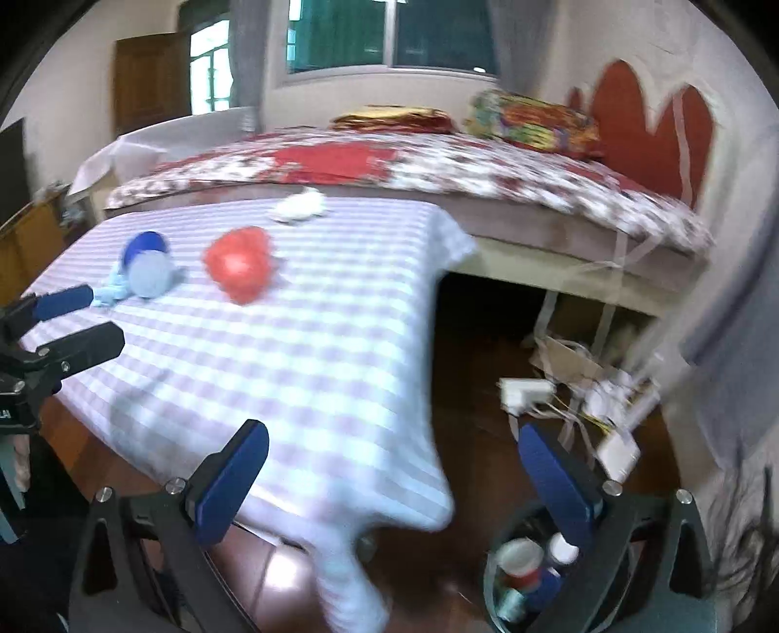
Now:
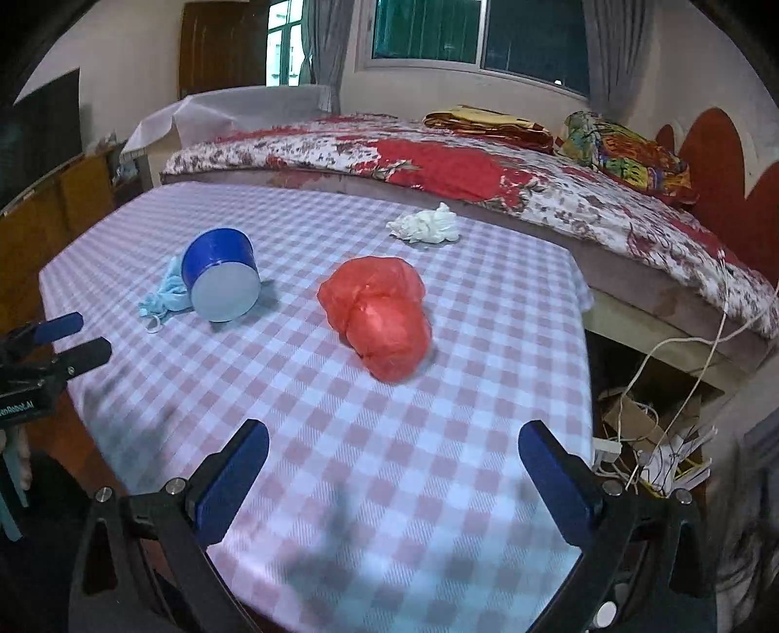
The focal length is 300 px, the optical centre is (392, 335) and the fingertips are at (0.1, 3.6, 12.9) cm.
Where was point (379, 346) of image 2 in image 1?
[232, 279]
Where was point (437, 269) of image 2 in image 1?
[302, 235]
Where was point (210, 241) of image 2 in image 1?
[137, 241]
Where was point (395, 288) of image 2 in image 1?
[245, 243]
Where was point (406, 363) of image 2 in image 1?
[251, 287]
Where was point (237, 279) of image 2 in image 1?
[156, 263]
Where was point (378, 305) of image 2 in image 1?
[232, 254]
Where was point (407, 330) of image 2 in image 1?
[250, 265]
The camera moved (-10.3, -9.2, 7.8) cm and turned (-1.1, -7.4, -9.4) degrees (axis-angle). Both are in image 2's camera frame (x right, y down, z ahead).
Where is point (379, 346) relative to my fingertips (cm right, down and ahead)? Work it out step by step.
In image 1: (232, 279)
Lens distortion: too large to triangulate
Depth ≈ 20.1 cm
Right of the camera = (x - centre x) · depth / focal length = (379 - 392) · 20.1 / 300 = -0.9 cm
Down from the camera = (y - centre y) · depth / focal length = (346 - 335) · 20.1 / 300 = 0.7 cm
Offset = (right, down, depth) - fingertips = (-0.9, 0.7, 20.1) - (0.1, 3.6, 12.9) = (-1.0, -2.9, 7.2) cm
Between the fingers? no
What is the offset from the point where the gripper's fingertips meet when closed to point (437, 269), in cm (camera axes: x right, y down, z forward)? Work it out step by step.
In image 1: (302, 235)
Lens distortion: too large to triangulate
Depth ≈ 33.1 cm
Right of the camera ≈ 5.0 cm
Down from the camera ≈ -7.6 cm
Offset = (right, down, depth) - fingertips = (5.0, -7.6, 33.1) - (0.1, 3.6, 12.9) = (4.9, -11.2, 20.2) cm
Between the fingers? no
